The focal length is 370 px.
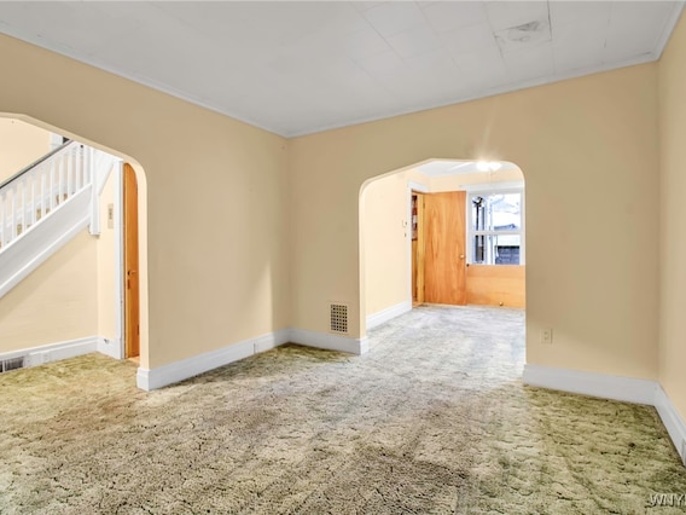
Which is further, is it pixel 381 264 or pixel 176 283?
pixel 381 264

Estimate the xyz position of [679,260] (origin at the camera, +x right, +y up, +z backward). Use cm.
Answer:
(200, -2, -227)

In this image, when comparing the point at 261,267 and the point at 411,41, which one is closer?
the point at 411,41

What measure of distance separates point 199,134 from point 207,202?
633 mm

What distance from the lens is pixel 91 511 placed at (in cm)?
168

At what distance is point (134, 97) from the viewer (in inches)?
116

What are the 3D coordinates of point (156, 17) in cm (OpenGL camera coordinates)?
(-109, 140, -216)

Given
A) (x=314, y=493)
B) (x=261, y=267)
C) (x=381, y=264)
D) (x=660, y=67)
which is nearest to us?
(x=314, y=493)

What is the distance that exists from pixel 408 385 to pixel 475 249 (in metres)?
4.84

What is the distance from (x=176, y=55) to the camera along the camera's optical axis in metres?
2.60

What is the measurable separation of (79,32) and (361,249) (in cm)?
299

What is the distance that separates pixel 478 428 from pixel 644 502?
874 mm

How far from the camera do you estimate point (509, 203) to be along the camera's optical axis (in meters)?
7.18

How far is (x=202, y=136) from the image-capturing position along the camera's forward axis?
352cm

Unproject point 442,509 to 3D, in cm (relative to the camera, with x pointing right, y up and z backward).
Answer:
(45, -114, -171)

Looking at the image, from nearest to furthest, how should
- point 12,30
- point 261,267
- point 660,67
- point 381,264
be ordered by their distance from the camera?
point 12,30 → point 660,67 → point 261,267 → point 381,264

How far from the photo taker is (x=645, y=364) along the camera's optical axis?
281 centimetres

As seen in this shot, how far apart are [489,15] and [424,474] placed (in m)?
2.61

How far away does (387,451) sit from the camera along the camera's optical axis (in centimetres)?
220

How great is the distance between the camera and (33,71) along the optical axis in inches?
94.0

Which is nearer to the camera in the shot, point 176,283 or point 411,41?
point 411,41

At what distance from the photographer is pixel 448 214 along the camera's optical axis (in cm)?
741

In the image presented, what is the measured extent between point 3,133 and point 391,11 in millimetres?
5787
